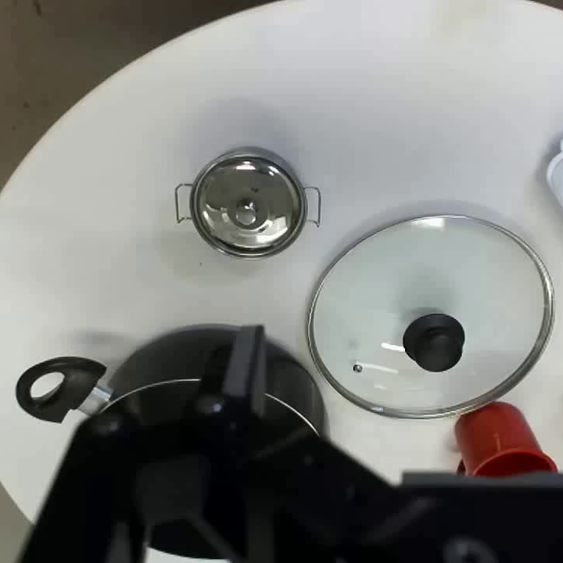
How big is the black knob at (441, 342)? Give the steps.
Actual size: about 6.3 cm
Edge pixels: (403, 342), (464, 342)
Size in the image = 464 - 403 = 61 px
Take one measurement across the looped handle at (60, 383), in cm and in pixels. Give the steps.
Actual size: about 5.3 cm
Edge pixels: (39, 362), (81, 404)
Size in the image = sqrt((81 - 39)^2 + (404 - 362)^2) = 59 px
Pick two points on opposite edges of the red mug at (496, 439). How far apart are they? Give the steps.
Actual size: about 8.4 cm
Edge pixels: (457, 442), (535, 437)
Size in the image = sqrt((535 - 457)^2 + (442 - 437)^2) = 78 px
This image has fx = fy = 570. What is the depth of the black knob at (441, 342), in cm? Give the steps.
Distance from the camera = focal length * actual size / size in the image = 570 * 6.3 / 61 = 58.9 cm
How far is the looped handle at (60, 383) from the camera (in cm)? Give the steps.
Distance from the camera = focal length * actual size / size in the image = 570 * 5.3 / 59 = 51.2 cm
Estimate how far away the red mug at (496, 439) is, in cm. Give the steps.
Distance from the camera = focal length * actual size / size in the image = 570 * 8.4 / 78 = 61.4 cm
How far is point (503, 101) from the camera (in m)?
0.49
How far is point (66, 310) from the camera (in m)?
0.59
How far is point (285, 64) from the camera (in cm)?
48.0
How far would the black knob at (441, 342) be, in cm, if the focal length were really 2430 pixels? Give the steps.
Distance from the camera = focal length * actual size / size in the image = 2430 * 6.3 / 61 = 251.0 cm
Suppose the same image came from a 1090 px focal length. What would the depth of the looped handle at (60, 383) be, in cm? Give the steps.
Distance from the camera = focal length * actual size / size in the image = 1090 * 5.3 / 59 = 97.9 cm
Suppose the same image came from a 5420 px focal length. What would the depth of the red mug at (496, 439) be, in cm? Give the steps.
Distance from the camera = focal length * actual size / size in the image = 5420 * 8.4 / 78 = 583.7 cm
